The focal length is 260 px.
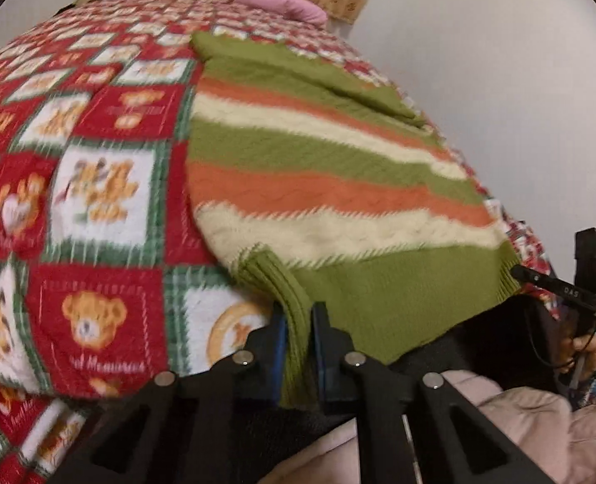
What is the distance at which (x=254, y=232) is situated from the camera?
14.1cm

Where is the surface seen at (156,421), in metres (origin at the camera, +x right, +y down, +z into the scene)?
(-0.038, 0.047, 0.047)

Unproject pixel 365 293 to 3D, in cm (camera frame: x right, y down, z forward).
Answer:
(4.3, 3.2, 15.4)

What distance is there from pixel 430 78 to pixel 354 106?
179.7cm

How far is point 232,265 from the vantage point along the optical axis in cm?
12.5

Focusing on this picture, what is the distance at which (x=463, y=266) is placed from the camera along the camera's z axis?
8.78 inches

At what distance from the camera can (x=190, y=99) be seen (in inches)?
7.34

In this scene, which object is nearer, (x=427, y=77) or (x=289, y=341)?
(x=289, y=341)

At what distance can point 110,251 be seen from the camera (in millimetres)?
107

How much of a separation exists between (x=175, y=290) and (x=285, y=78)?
0.262m

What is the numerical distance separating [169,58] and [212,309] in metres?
0.319

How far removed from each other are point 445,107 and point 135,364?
1990 millimetres

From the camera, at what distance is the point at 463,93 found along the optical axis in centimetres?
123.3

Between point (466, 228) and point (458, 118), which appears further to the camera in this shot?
point (458, 118)

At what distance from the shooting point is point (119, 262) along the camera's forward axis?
0.107m

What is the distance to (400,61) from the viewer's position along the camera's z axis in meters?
1.658

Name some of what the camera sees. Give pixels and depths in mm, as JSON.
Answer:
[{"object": "bear-patterned quilt", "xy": [97, 193], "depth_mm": 114}, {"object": "sweater", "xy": [306, 177], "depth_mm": 183}]

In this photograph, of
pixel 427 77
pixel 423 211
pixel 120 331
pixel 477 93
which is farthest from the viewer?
pixel 427 77
